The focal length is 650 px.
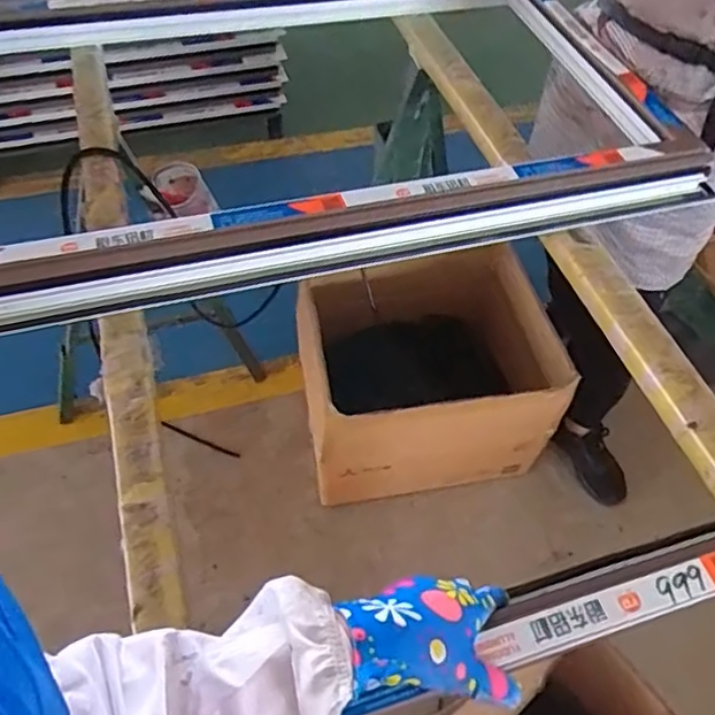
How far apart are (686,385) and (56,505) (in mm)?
1373

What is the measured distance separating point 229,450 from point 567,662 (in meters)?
0.908

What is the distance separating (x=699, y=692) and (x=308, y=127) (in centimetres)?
204.7

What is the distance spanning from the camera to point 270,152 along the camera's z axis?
2327mm

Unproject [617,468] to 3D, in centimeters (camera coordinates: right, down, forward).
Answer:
(61.0, 25.8, 156.0)

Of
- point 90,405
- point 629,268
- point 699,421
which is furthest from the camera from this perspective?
point 90,405

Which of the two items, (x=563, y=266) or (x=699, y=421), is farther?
(x=563, y=266)

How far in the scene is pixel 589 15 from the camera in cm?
106.2

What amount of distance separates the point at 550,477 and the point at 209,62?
1.565 meters

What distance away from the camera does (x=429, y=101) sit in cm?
123.2

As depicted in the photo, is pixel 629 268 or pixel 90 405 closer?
pixel 629 268

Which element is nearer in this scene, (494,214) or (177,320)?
(494,214)

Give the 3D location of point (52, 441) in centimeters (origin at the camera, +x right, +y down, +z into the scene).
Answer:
(-75.6, 20.7, 162.4)

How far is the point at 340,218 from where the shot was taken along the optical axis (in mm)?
776

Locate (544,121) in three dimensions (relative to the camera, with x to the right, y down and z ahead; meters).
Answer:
(0.353, -0.448, 1.217)

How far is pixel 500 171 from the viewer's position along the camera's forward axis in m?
0.813

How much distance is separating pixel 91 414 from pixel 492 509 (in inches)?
40.08

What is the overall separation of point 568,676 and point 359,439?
0.531 meters

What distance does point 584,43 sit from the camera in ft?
3.343

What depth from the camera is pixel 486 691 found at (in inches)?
18.06

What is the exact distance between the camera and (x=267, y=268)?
2.564ft

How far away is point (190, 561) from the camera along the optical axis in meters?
1.520

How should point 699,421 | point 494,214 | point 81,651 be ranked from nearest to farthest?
point 81,651
point 699,421
point 494,214
